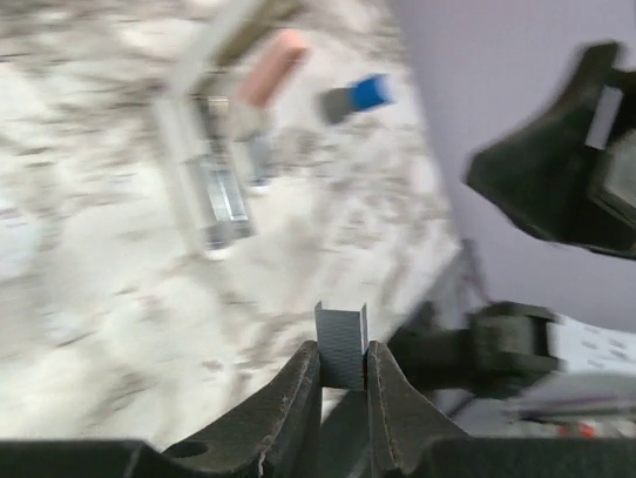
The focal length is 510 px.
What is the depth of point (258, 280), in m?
0.363
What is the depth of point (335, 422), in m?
0.418
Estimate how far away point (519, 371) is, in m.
0.462
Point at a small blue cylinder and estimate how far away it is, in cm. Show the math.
Position in the image: (370, 93)
Endpoints: (350, 98), (386, 87)
Size in pixels = sqrt((386 - 350)**2 + (98 - 87)**2) = 38 px
Actual size ~ 3.4 cm
Depth = focal length * actual size / size in pixels = 510 * 3.4 / 38 = 45.6 cm
